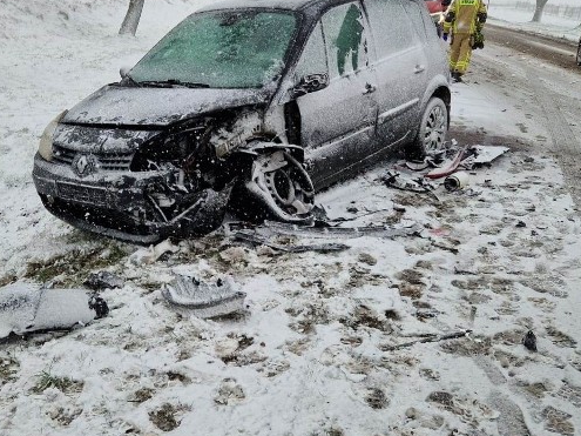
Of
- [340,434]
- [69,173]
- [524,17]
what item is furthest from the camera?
[524,17]

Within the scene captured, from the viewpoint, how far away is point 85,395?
8.52ft

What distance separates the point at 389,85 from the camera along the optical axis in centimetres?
529

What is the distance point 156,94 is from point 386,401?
2703mm

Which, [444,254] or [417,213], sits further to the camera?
[417,213]

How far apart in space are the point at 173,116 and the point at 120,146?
40 cm

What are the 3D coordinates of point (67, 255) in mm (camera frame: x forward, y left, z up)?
(4024, 1655, -277)

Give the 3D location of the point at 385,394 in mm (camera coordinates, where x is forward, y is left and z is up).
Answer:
(2665, -436, -818)

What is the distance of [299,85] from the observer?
4196mm

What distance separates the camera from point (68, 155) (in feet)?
12.7

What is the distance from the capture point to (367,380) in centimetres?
275

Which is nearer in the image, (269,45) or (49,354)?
(49,354)

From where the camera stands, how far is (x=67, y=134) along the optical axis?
12.9 feet

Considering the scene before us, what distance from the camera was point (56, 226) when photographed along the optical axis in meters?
4.52

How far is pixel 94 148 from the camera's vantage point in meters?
3.68

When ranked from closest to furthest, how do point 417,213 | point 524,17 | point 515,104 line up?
point 417,213
point 515,104
point 524,17

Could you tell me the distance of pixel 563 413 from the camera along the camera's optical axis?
8.54ft

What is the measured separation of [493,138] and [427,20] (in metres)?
1.87

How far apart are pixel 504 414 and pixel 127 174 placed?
252 centimetres

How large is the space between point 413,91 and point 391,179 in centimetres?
95

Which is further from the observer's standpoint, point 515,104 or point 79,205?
point 515,104

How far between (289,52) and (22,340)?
2.78 meters

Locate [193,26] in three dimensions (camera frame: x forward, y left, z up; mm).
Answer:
(5019, 896, 1752)
